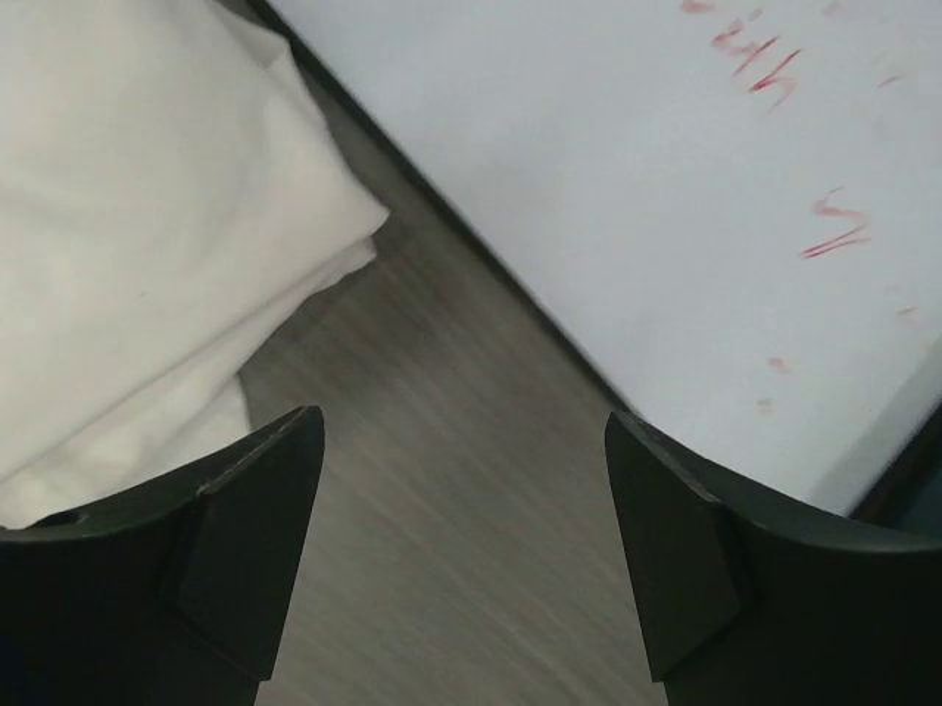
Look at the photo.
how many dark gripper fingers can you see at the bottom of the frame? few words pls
Two fingers
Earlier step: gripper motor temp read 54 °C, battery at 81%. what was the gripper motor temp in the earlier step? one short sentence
The gripper motor temp was 54 °C.
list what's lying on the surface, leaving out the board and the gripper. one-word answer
Cloth
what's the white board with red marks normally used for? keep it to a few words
Writing with dry-erase markers
Estimate how much forward motion is left before the fingertips draw even with the whiteboard located at (633, 163). Give it in meters. Number only.
0.158
In which direction and by how much should the end effector translate sideways to align with the whiteboard located at (633, 163) (meters)? Number only. Count left as positive.
-0.077
